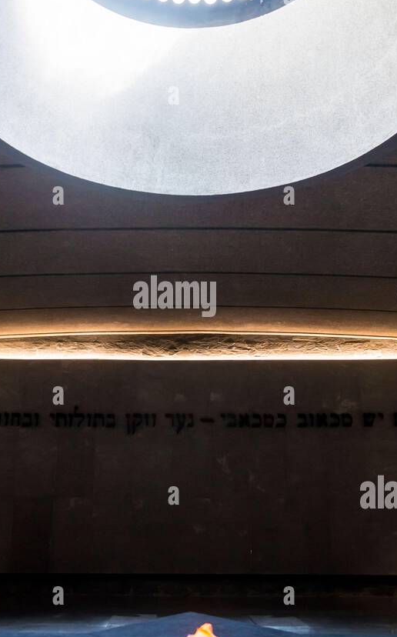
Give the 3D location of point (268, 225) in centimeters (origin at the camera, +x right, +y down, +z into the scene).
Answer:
(88, -116, 1032)

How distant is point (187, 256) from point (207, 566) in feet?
15.4

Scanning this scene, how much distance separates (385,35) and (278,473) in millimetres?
7083

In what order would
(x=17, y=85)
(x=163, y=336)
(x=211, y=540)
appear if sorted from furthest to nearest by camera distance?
1. (x=163, y=336)
2. (x=211, y=540)
3. (x=17, y=85)

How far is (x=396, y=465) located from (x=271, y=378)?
7.73ft

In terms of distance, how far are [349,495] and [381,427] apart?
1193 millimetres

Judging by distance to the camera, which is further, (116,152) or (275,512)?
(275,512)

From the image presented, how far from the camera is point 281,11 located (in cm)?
848

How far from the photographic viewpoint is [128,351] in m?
14.6

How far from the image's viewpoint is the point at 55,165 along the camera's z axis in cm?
852

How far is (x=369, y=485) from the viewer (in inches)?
504

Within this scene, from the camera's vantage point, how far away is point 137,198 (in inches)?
354

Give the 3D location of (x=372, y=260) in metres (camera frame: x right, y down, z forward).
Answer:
(2.40, -0.80, 11.43)

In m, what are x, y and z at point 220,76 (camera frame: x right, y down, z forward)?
(0.23, -2.57, 8.81)

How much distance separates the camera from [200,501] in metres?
12.6

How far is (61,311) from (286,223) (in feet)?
15.2

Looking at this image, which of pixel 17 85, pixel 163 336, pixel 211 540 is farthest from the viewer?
pixel 163 336

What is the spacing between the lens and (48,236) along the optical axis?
35.0 feet

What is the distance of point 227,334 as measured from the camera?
14816mm

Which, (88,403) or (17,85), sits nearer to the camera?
(17,85)

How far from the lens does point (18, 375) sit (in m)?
13.1

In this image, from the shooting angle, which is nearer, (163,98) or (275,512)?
(163,98)

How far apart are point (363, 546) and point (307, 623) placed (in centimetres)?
335
